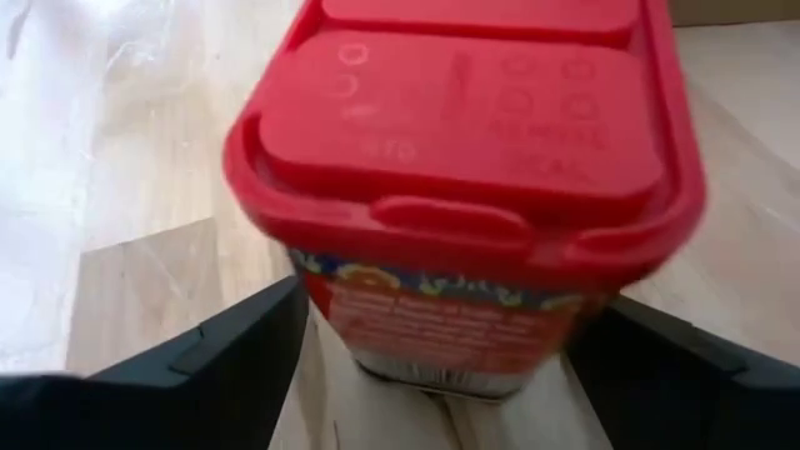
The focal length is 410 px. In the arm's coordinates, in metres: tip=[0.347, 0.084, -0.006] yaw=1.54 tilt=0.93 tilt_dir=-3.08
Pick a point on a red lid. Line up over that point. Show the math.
Red lid: at (463, 138)
Where the gripper would land: (439, 295)
Offset right in the image ≈ 0.005 m
Offset up in the image ≈ -0.006 m, ignoring height (the point only appears above the landing spot because of the viewpoint)
Image right, in the arm's axes = (cos(yaw), sin(yaw)) = (cos(1.54), sin(1.54)) = (0.031, 1.000)
Image up, in the arm's axes = (-sin(yaw), cos(yaw)) = (-1.000, 0.031)
Move = offset right × image right + offset up × image up = 0.005 × (0.031, 1.000) + (-0.006) × (-1.000, 0.031) = (0.006, 0.005) m
New position = tip + move = (0.347, 0.084) + (0.006, 0.005) = (0.353, 0.089) m
Distance to move = √(0.006² + 0.005²) = 0.008 m
Lined up to begin with (within 0.02 m)? 0.008 < 0.02, so yes
